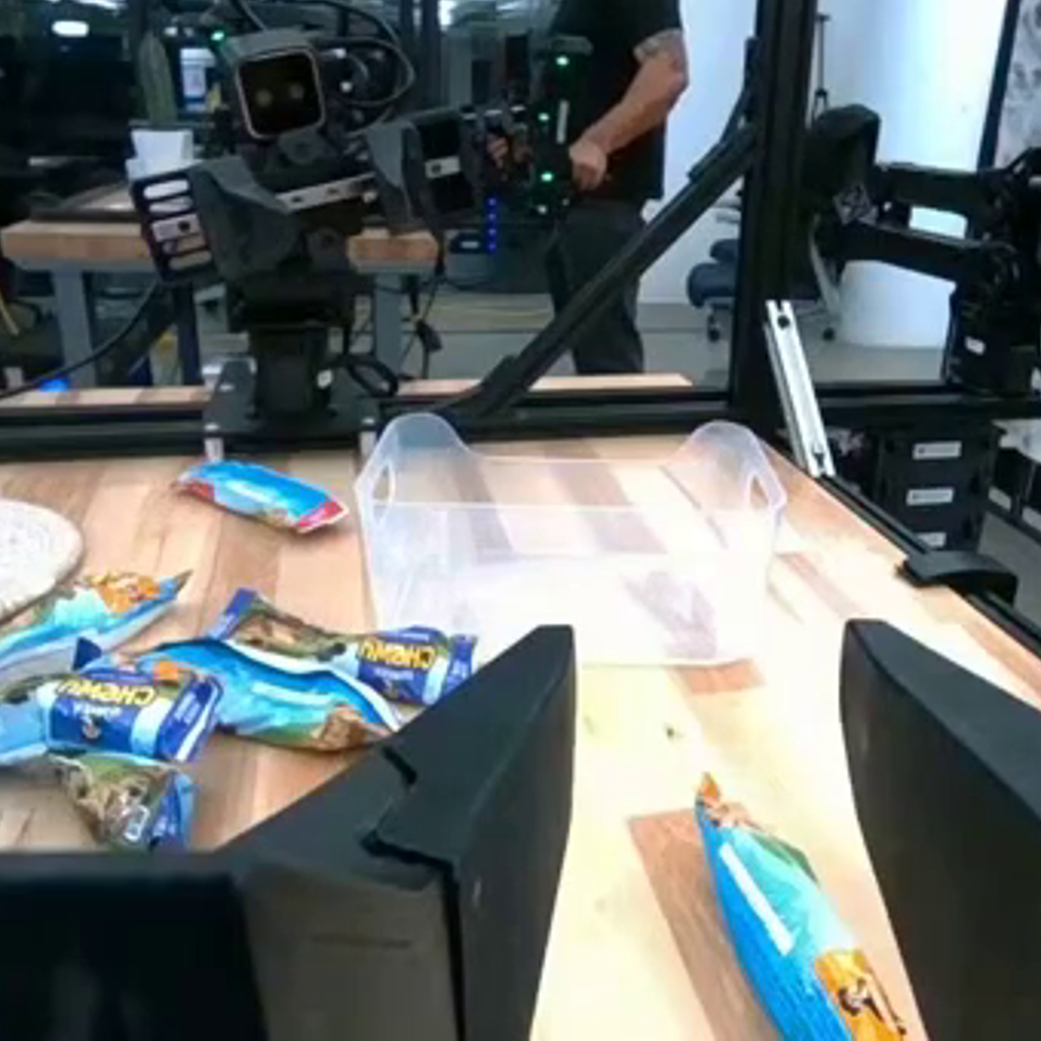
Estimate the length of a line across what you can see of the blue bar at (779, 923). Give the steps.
Physical size ≈ 3.3 cm
Edge pixels: (733, 950), (828, 895)
Apparent size = √((828 - 733)² + (950 - 895)²) = 110 px
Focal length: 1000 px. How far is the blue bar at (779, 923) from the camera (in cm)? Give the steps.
Depth = focal length × physical size / apparent size = 1000 × 3.3 / 110 = 30.0 cm
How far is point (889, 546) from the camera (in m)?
0.612
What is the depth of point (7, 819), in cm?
34.8
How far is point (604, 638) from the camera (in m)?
0.489
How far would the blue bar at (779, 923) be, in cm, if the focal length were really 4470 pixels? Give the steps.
Depth = focal length × physical size / apparent size = 4470 × 3.3 / 110 = 134.1 cm
